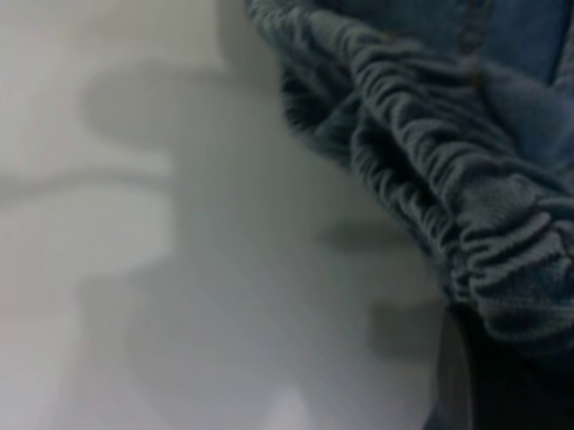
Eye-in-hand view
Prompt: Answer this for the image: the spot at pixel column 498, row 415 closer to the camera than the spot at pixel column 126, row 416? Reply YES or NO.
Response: YES

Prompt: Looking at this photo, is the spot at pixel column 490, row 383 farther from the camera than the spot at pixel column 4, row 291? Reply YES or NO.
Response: NO

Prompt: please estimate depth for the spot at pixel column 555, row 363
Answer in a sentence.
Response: The estimated depth of the spot at pixel column 555, row 363 from the camera is 100 millimetres.

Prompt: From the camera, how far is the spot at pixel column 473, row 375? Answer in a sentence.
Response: The image puts the spot at pixel column 473, row 375 at a depth of 98 millimetres.

